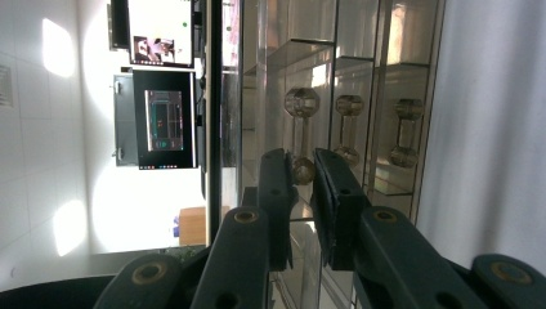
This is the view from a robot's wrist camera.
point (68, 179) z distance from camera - 3.46 m.
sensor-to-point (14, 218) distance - 2.74 m.
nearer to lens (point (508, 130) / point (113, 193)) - Point (508, 130).
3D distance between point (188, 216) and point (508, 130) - 3.99 m.
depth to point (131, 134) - 3.77 m.
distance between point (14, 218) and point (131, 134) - 1.51 m.
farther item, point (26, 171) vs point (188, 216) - Point (188, 216).
